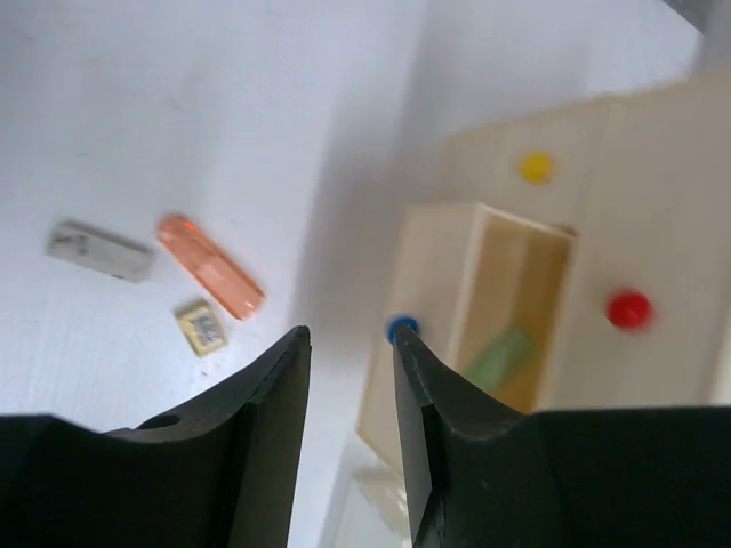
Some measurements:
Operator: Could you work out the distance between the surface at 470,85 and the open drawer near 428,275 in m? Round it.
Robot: 0.23
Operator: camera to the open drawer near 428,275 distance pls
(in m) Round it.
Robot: 0.25
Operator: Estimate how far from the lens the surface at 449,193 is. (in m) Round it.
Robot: 0.36
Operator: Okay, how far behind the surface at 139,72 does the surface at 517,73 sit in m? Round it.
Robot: 0.13
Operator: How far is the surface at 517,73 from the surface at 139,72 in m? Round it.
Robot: 0.32
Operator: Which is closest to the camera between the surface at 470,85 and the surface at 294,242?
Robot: surface at 294,242
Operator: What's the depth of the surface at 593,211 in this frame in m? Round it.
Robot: 0.24
